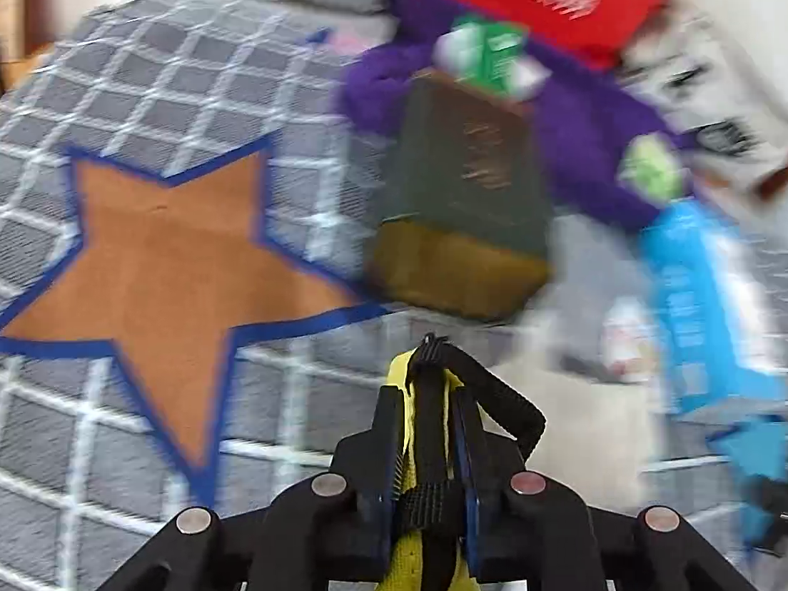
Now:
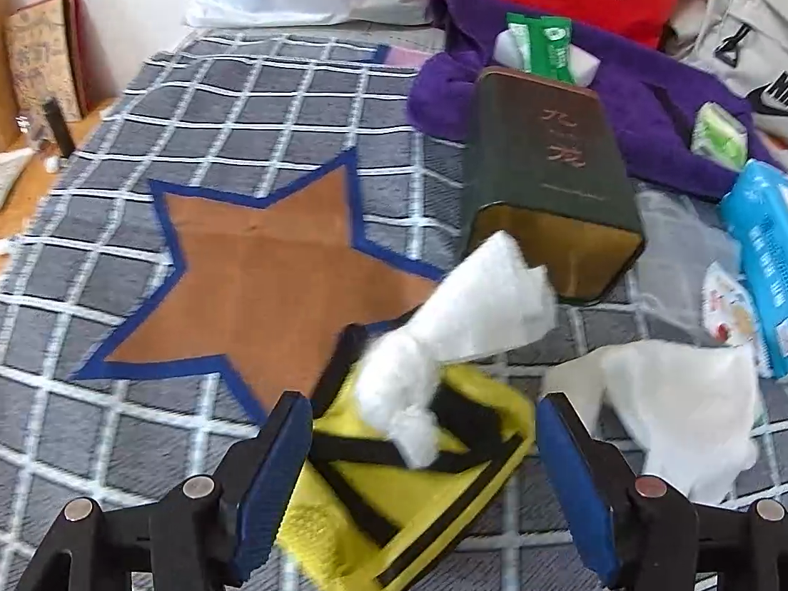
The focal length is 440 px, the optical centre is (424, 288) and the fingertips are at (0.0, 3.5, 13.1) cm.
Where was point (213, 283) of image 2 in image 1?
[111, 262]
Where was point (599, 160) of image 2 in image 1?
[515, 183]
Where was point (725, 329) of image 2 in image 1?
[622, 365]
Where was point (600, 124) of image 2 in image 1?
[524, 146]
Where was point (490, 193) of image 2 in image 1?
[397, 204]
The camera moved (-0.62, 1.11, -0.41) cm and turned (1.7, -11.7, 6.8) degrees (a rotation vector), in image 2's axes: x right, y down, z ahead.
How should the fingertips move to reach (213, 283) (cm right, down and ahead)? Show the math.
Match in image 1: (111, 262)
Lens distortion: too large to triangulate
Depth by eye ≈ 19.3 cm
Right of the camera ≈ -10.1 cm
Down from the camera ≈ -0.3 cm
Offset = (right, down, depth) − fingertips = (-10.1, -0.3, 19.3) − (0.0, 3.5, 13.1) = (-10.1, -3.8, 6.2) cm
Between the fingers? no
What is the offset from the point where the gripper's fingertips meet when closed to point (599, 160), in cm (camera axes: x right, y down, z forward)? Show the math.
Match in image 1: (515, 183)
Lens distortion: too large to triangulate
Depth by eye ≈ 19.4 cm
Right of the camera ≈ 8.5 cm
Down from the camera ≈ -6.2 cm
Offset = (right, down, depth) − fingertips = (8.5, -6.2, 19.4) − (0.0, 3.5, 13.1) = (8.5, -9.7, 6.3) cm
Between the fingers? no
